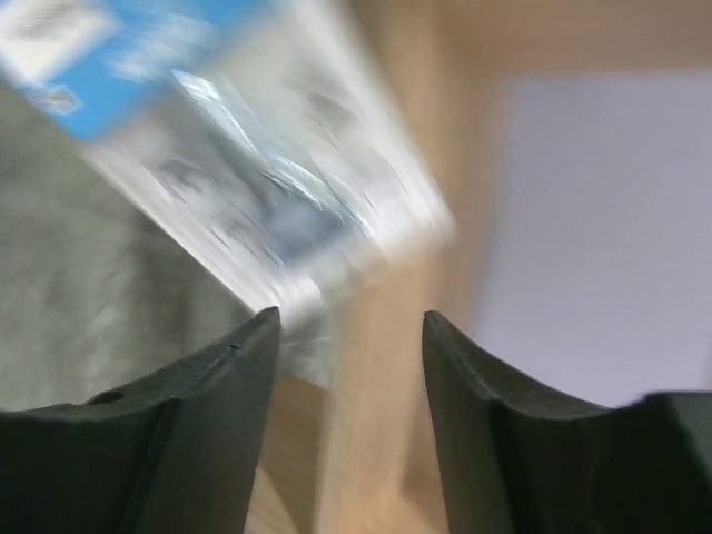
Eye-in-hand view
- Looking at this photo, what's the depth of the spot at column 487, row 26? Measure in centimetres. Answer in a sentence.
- From where the picture was taken, the spot at column 487, row 26 is about 28.2 centimetres away.
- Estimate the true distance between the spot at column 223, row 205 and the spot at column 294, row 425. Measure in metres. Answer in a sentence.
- The distance of the spot at column 223, row 205 from the spot at column 294, row 425 is about 0.320 metres.
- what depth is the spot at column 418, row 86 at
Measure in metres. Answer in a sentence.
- The distance from the camera to the spot at column 418, row 86 is 0.262 metres.
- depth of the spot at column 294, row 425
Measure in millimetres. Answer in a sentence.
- The distance between the lens and the spot at column 294, row 425 is 441 millimetres.
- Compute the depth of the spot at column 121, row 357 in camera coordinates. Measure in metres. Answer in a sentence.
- Seen from the camera, the spot at column 121, row 357 lies at a depth of 0.372 metres.
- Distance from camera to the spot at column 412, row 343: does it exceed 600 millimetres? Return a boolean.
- false
